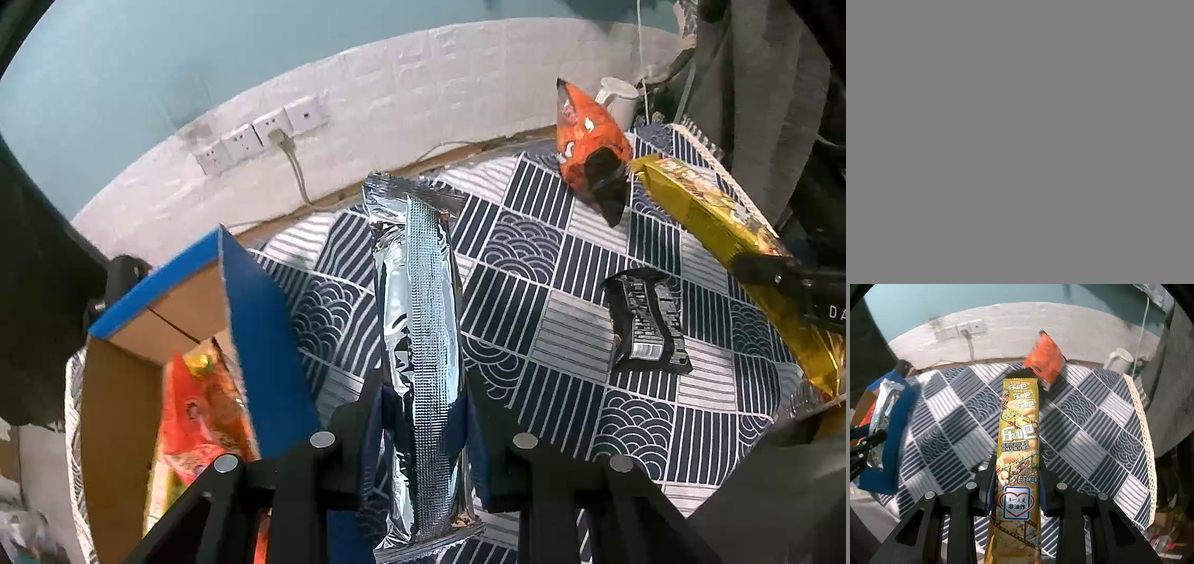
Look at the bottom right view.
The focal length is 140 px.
Estimate how far from the lens the gold chip pack @ (1018, 450) is. -> 10.5 centimetres.
Is the spot at (954, 351) further away from the camera than the spot at (1030, 443)? -> Yes.
How far is the spot at (1134, 421) from where the picture was taken? -> 24.9 centimetres.
